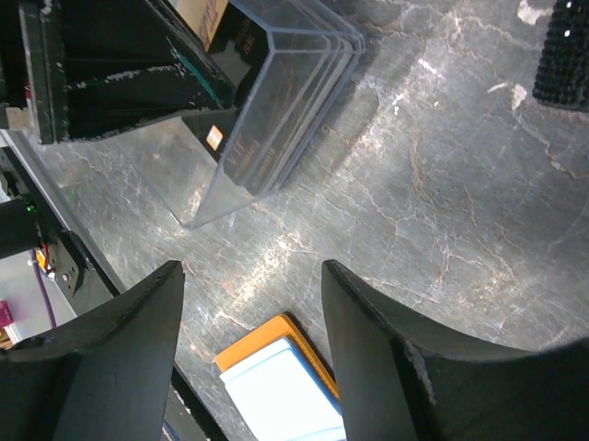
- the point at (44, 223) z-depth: 16.9 inches
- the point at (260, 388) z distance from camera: 10.5 inches
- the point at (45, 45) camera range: 4.4 inches
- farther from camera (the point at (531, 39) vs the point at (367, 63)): The point at (367, 63)
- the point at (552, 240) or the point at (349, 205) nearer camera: The point at (552, 240)
